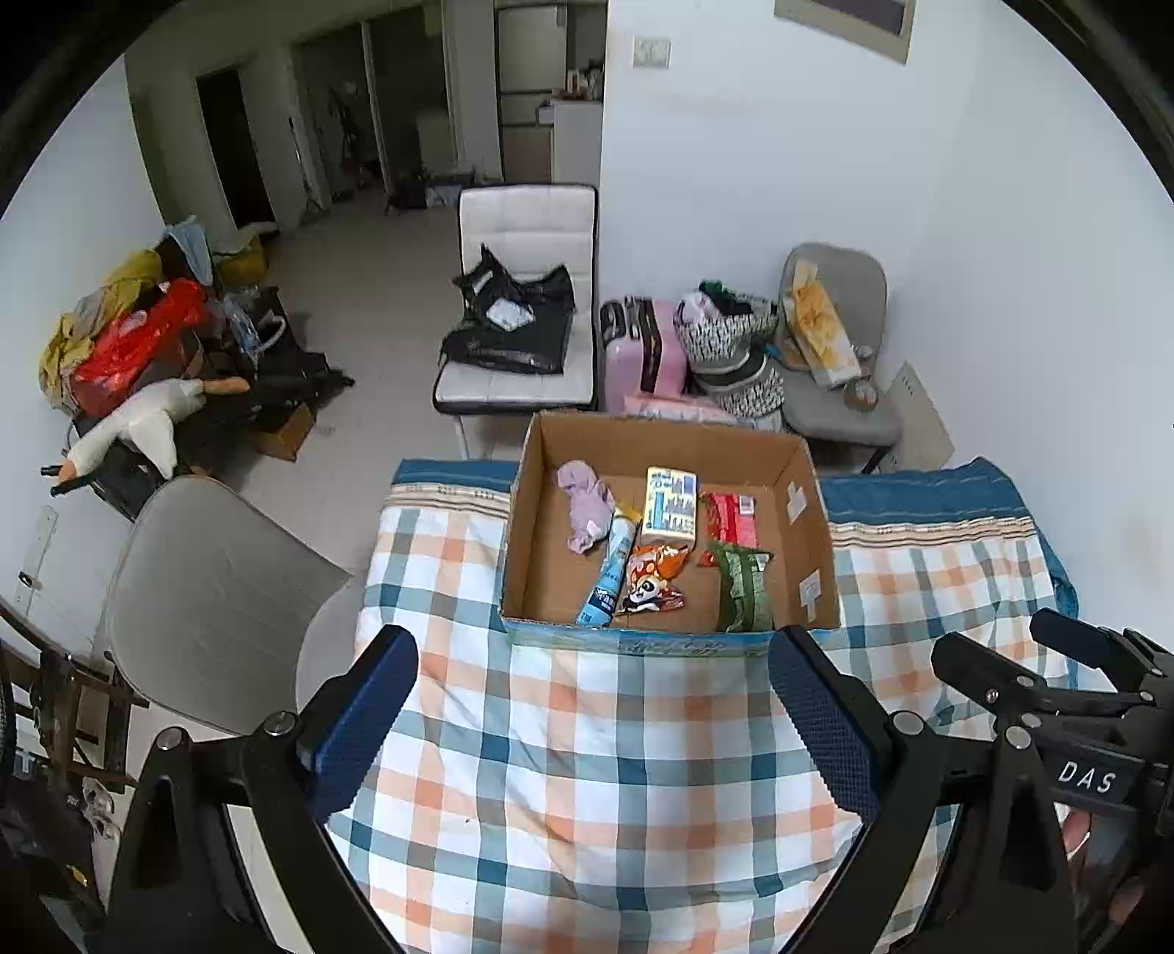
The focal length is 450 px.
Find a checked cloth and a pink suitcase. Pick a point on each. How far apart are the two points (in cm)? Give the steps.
Checked cloth: pixel (544, 800), depth ≈ 37.4 cm
Pink suitcase: pixel (642, 349), depth ≈ 116.2 cm
Gap in the image plane ≈ 72.4 cm
Depth gap = 116.2 - 37.4 = 78.8 cm
Straight-line distance = sqrt(gap in the image plane^2 + depth gap^2) = sqrt(72.4^2 + 78.8^2) = 107.0 cm
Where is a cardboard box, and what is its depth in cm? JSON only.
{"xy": [548, 581], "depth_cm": 51.8}
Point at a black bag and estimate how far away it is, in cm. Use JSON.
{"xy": [532, 349], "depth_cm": 115.2}
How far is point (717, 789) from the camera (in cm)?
38.7
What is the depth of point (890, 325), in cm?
118.0
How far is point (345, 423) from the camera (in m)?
1.66
